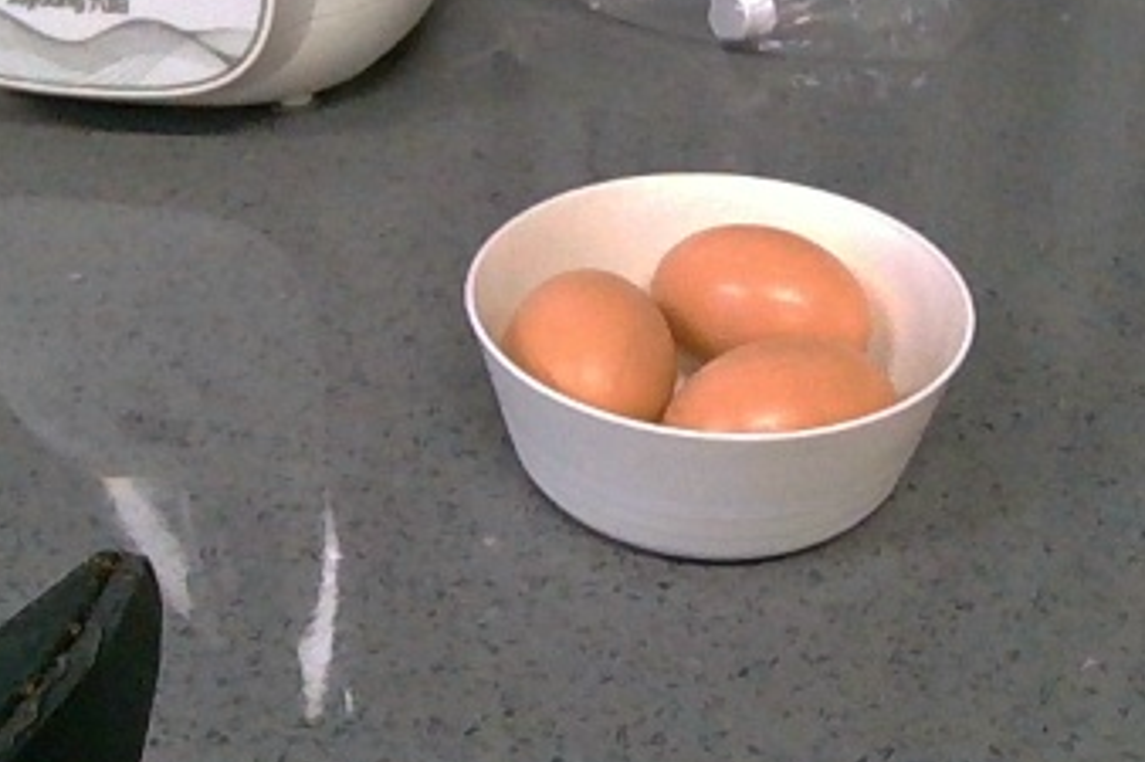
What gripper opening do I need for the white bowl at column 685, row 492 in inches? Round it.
4

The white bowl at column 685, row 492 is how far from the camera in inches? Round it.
11

